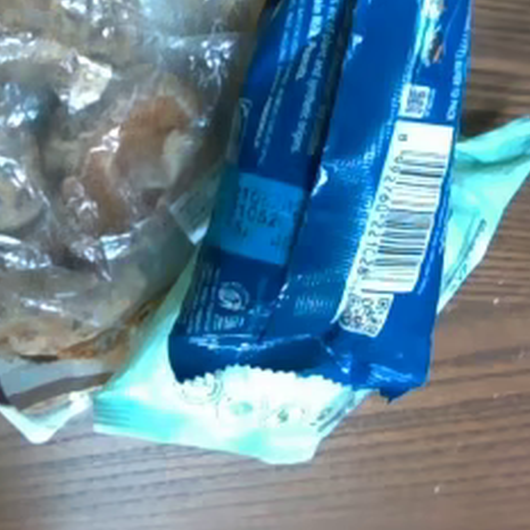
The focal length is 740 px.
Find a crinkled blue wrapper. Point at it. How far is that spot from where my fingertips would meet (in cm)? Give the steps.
Where the fingertips would meet: at (162, 464), depth ≈ 9.5 cm
Crinkled blue wrapper: at (319, 265), depth ≈ 15.6 cm
Forward = object depth - fingertip depth = 15.6 - 9.5 = 6.1 cm
Right of the fingertips ≈ 3.3 cm
Down from the fingertips ≈ -2.1 cm
Straight-line distance = sqrt(forward^2 + right^2 + down^2) = sqrt(6.1^2 + 3.3^2 + (-2.1)^2) = 7.2 cm
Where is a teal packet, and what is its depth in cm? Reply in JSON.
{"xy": [249, 412], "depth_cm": 21.1}
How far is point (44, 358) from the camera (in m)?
0.206
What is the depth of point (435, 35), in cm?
14.2
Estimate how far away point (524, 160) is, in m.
0.200
